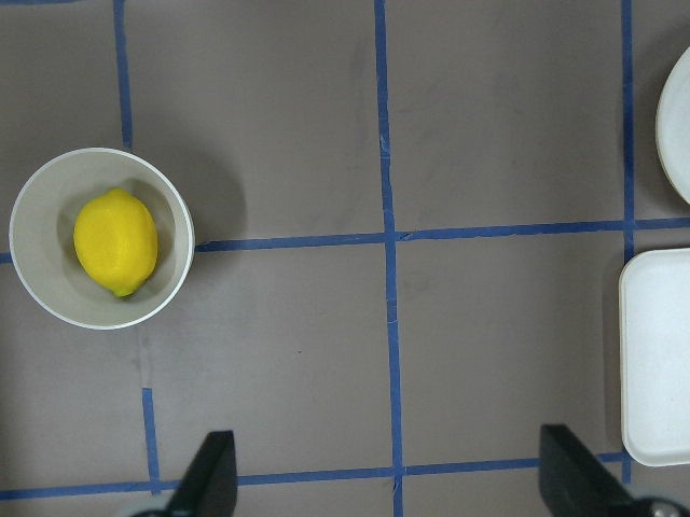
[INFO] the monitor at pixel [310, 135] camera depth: not in the image
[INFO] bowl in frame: yep
